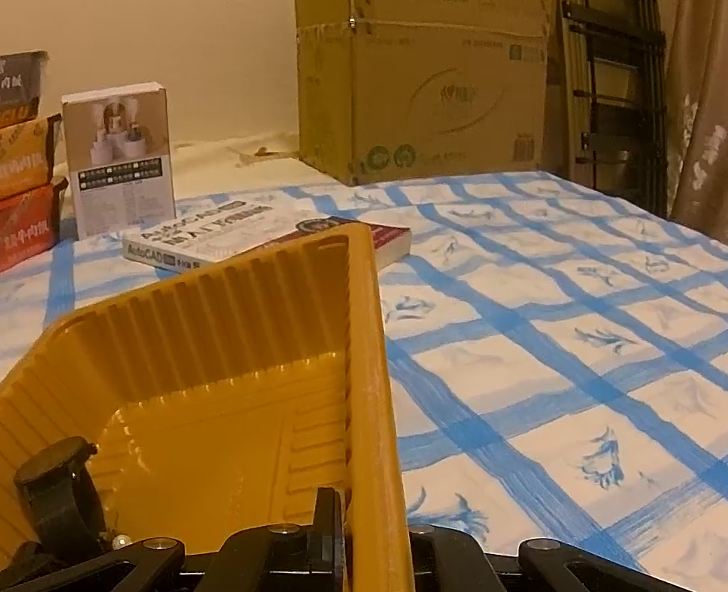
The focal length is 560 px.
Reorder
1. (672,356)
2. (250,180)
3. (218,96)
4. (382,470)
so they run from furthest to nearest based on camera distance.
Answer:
(218,96) > (250,180) > (672,356) > (382,470)

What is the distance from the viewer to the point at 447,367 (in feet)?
1.268

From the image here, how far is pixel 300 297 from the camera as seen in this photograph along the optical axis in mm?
320

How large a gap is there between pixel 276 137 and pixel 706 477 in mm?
1180

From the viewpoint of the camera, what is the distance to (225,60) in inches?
47.71

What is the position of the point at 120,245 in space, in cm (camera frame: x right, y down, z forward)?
(-28.4, -6.4, 62.3)

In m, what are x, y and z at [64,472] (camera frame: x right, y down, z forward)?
(-0.128, 0.072, 0.210)

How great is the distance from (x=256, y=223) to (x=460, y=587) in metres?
0.586

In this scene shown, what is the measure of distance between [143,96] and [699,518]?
0.698m

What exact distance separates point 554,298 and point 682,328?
12.6 centimetres

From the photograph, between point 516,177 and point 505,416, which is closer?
point 505,416

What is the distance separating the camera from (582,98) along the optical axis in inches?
56.83

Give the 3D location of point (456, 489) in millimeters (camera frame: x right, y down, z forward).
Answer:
(48, 98, 275)

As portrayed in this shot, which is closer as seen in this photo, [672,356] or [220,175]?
[672,356]

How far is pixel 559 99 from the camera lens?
1419mm

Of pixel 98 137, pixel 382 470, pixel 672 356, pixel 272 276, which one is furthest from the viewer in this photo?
pixel 98 137

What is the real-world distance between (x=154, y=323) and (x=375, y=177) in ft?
2.121

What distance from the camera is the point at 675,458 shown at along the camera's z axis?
0.294 metres

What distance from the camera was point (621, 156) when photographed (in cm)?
161.8

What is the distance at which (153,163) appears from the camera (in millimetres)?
672

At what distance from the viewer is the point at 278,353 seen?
32.8 cm

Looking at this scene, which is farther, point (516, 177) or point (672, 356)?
point (516, 177)

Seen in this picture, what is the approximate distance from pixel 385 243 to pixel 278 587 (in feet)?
1.621
